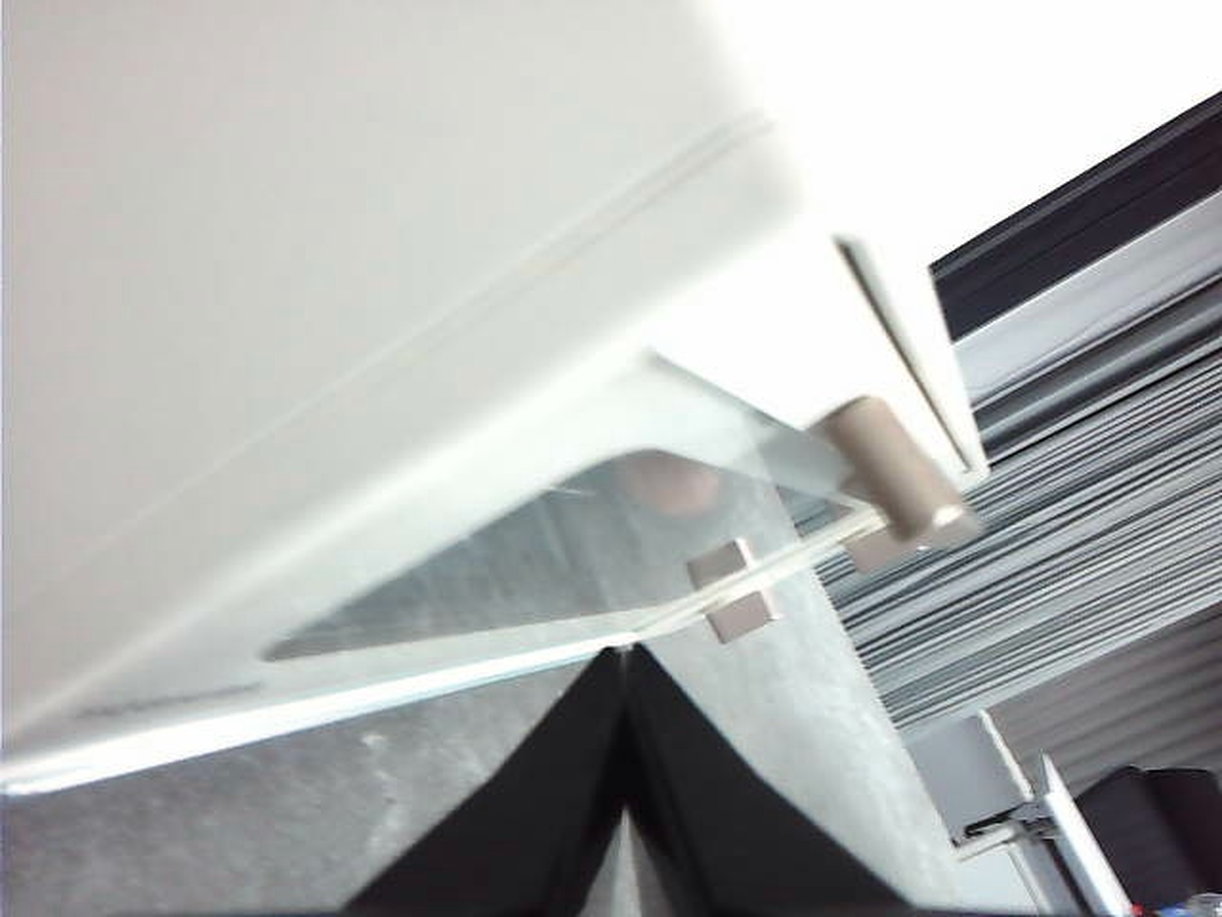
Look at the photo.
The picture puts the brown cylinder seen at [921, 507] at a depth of 14.9 centimetres.
